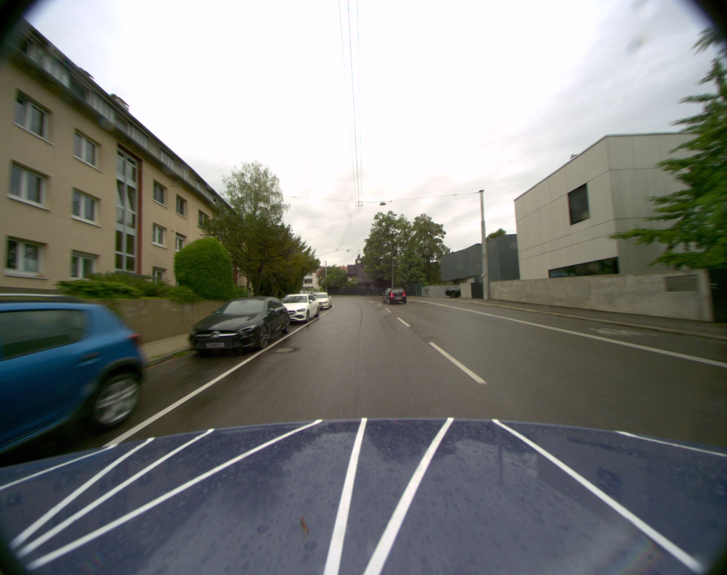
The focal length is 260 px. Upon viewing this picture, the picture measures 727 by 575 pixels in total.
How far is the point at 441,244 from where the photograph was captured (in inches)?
1761

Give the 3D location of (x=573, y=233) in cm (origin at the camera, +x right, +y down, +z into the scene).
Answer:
(1106, -300, 1351)

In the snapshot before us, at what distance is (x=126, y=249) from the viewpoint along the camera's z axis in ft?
49.1

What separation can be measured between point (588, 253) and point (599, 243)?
73 centimetres

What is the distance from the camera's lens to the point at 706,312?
711cm

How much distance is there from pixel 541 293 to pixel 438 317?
6091 mm

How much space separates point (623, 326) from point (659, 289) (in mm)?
1761

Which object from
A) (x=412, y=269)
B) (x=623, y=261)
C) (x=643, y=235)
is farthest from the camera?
(x=412, y=269)

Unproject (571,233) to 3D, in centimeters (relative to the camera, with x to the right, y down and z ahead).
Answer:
(1106, -302, 1368)

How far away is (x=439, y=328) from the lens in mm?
9893

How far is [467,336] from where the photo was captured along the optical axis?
27.1 feet

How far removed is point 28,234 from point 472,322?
17.6 metres

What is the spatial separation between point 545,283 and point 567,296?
1517mm

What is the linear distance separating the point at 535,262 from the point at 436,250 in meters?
24.6

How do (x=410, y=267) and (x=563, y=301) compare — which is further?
(x=410, y=267)

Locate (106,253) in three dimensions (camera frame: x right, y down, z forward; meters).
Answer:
(-12.85, -1.81, 12.68)

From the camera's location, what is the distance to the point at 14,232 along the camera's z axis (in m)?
9.20

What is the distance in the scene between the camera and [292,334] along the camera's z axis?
10087 millimetres

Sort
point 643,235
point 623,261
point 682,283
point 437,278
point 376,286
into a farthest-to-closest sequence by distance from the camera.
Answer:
point 376,286
point 437,278
point 623,261
point 643,235
point 682,283

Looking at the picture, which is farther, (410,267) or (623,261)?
(410,267)

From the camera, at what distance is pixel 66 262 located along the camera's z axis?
10878 millimetres

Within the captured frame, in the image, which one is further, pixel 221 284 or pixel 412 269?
pixel 412 269

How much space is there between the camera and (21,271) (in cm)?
953
